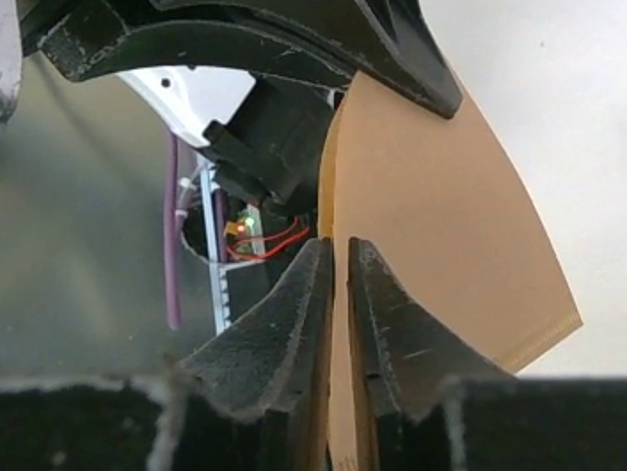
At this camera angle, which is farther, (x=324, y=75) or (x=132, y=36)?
(x=324, y=75)

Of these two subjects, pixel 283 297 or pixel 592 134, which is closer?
pixel 283 297

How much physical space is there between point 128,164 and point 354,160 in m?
0.477

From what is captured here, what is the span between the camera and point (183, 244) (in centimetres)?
57.3

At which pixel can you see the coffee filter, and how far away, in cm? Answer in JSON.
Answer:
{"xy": [452, 214], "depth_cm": 20.1}

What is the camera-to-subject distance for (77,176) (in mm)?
626

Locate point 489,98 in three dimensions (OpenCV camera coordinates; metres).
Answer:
(0.139, -0.108, 0.538)

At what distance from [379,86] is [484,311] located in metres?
0.072

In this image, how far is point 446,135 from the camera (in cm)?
20.9

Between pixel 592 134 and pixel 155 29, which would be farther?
pixel 592 134

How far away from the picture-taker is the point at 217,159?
1.508ft

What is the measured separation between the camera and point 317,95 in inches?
16.87

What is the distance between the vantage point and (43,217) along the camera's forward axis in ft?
2.039

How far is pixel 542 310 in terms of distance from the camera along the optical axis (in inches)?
8.96

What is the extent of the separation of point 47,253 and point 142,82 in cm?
25.8

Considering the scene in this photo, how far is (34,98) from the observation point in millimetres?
672

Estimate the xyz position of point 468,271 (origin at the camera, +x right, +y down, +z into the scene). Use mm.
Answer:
(45, 10, 201)

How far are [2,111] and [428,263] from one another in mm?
124
